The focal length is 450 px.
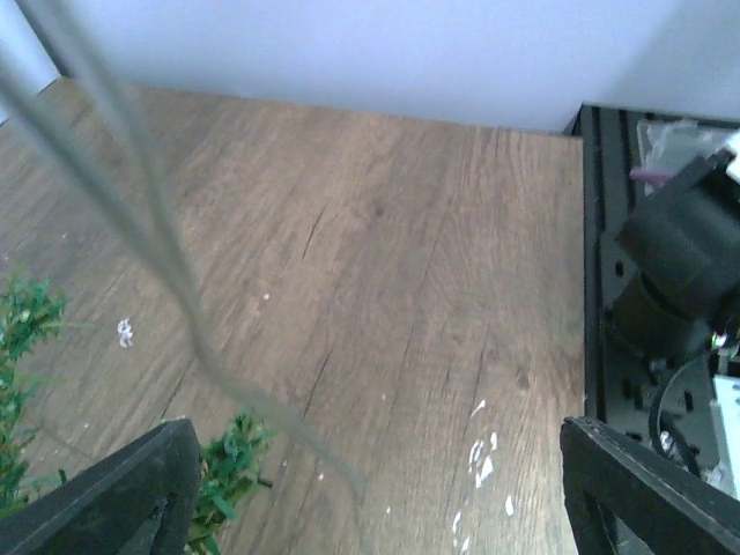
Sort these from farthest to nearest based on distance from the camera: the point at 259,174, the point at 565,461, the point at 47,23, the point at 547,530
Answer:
the point at 47,23 → the point at 259,174 → the point at 547,530 → the point at 565,461

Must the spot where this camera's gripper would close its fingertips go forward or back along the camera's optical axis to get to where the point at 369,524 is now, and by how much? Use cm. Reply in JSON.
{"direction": "forward", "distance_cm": 19.4}

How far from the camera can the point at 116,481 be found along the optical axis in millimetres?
67

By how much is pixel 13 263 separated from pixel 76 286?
0.08 m

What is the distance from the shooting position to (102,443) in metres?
0.33

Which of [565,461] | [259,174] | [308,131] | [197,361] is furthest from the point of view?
[308,131]

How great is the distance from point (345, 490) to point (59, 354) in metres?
0.26

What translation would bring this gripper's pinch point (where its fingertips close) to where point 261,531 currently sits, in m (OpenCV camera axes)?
(-0.073, 0.126, 0.193)

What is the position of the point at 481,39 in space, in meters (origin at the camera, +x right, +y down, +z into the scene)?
(0.122, -0.276, 0.513)

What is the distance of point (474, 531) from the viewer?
28.4cm

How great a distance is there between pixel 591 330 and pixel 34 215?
555 mm

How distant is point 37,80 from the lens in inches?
25.46

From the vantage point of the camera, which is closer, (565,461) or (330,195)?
(565,461)

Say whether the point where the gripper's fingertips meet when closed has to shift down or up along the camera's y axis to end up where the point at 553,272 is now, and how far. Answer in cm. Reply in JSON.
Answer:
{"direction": "up", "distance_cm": 4.3}

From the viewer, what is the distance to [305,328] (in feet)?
1.24

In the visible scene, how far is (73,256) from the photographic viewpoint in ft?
1.43

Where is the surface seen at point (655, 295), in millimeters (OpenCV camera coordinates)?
(177, 9, 283)

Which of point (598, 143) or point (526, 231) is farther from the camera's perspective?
point (598, 143)

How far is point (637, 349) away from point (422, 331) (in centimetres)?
15.8

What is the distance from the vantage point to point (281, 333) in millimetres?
375

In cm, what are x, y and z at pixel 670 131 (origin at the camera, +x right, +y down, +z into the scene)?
(33.3, -16.9, 50.5)

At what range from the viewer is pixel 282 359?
36.1 centimetres

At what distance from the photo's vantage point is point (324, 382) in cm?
34.8

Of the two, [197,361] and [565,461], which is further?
[197,361]

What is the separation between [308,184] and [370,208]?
0.253 feet

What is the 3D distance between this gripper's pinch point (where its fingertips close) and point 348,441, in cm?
23.9

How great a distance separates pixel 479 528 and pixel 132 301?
335 millimetres
